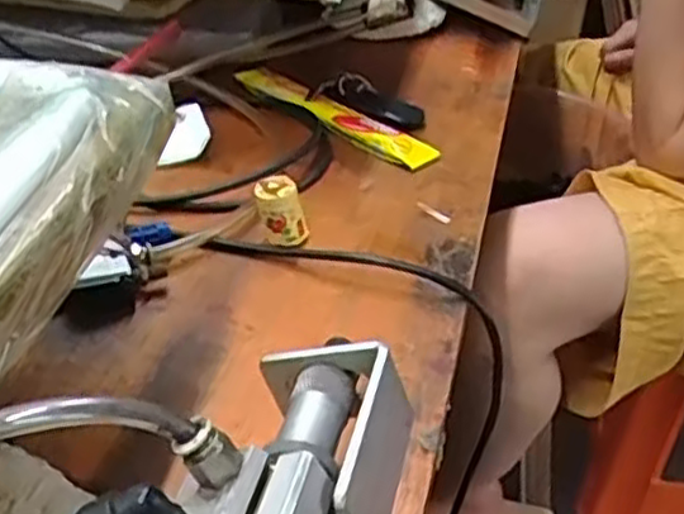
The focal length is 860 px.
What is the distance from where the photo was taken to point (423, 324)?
46.8 centimetres

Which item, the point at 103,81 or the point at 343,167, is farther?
the point at 343,167

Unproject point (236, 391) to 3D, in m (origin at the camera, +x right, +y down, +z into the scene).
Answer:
(-0.052, 0.067, 0.424)

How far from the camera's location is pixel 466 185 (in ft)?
1.926

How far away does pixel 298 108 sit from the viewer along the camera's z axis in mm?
667

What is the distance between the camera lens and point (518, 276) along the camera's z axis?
0.697m

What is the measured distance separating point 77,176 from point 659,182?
0.582 metres

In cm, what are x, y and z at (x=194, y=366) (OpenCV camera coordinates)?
(-7.6, 5.6, 43.9)

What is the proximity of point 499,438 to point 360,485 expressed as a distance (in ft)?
1.622

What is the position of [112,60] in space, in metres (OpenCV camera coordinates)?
(-0.187, -0.160, 0.688)

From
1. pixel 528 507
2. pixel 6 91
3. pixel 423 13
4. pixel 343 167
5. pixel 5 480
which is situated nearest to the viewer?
pixel 5 480

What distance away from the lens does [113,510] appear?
23.2cm

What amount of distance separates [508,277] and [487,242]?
36 millimetres

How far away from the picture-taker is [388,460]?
0.978 feet

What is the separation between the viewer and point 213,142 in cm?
62.7

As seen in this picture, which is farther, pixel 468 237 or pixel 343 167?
pixel 343 167

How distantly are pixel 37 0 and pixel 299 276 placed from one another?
35.5cm

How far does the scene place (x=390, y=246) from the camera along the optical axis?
1.764 ft

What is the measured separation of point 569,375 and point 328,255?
1.543ft

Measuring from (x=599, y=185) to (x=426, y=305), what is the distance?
0.342m

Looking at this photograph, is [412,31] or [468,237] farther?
[412,31]

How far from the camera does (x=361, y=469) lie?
280 mm

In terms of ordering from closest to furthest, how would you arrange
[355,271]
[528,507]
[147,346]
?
[147,346] < [355,271] < [528,507]
